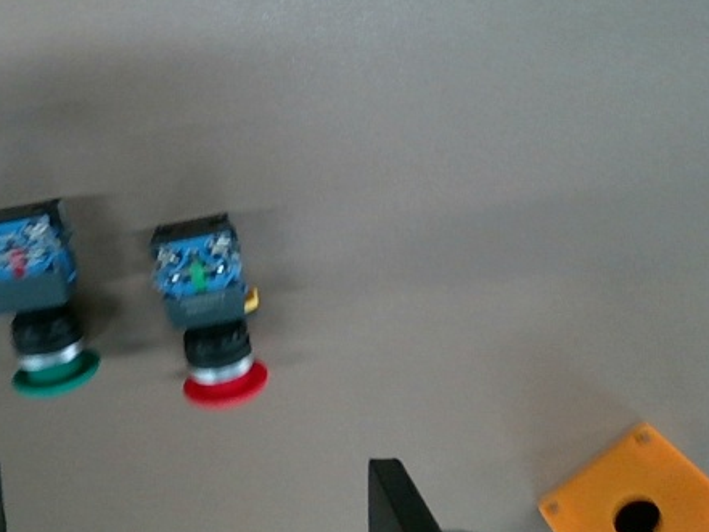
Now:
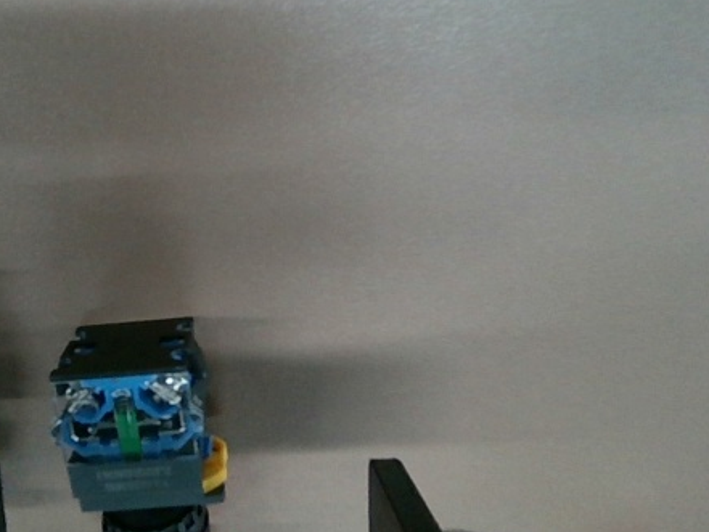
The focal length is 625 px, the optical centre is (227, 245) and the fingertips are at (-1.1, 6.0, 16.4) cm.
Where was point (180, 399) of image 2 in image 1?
[226, 251]
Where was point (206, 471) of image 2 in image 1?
[246, 300]
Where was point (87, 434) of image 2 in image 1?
[173, 279]
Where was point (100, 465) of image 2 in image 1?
[182, 298]
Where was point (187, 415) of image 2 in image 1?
[231, 261]
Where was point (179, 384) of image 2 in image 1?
[225, 242]
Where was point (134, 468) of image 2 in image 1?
[202, 298]
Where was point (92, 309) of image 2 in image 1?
[165, 213]
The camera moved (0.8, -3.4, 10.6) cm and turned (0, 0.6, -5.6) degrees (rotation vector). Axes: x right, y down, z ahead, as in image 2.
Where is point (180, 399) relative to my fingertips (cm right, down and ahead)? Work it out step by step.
Match in image 1: (226, 251)
Lens distortion: small
With the camera's turn undone = (226, 251) rotated by (0, -0.6, 5.6) degrees = (219, 251)
Disparity in y = 251 - 399 = -148 px
Pixels from centre = 251 - 245 = 6 px
Depth = (focal length · move down - pixels from centre · move ahead) / disparity = (625 · (-3.4) - 6 · 10.6) / (-148) = (-2125 - 63.6) / (-148) = -2188.6 / (-148) = 14.8 cm
Right of the camera = (x - centre x) · depth / focal length = (180 - 227) · 14.8 / 625 = -1.1 cm
Down from the camera = (y - centre y) · depth / focal length = (399 - 245) · 14.8 / 625 = 3.6 cm
From the fingertips = (right, down, depth) - fingertips = (-1.1, 3.6, 14.8) - (-1.1, 6.0, 16.4) = (0.0, -2.4, -1.6) cm
Would the fingertips close on that exact spot? no
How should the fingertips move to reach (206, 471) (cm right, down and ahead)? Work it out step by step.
Match in image 1: (246, 300)
Lens distortion: small
With the camera's turn undone = (246, 300) rotated by (0, -0.6, 5.6) degrees = (234, 301)
Disparity in y = 301 - 471 = -170 px
Pixels from centre = 301 - 245 = 56 px
Depth = (focal length · move down - pixels from centre · move ahead) / disparity = (625 · (-3.4) - 56 · 10.6) / (-170) = (-2125 - 593.6) / (-170) = -2718.6 / (-170) = 16.0 cm
Right of the camera = (x - centre x) · depth / focal length = (206 - 227) · 16.0 / 625 = -0.5 cm
Down from the camera = (y - centre y) · depth / focal length = (471 - 245) · 16.0 / 625 = 5.8 cm
From the fingertips = (right, down, depth) - fingertips = (-0.5, 5.8, 16.0) - (-1.1, 6.0, 16.4) = (0.6, -0.2, -0.4) cm
Would the fingertips close on that exact spot? yes
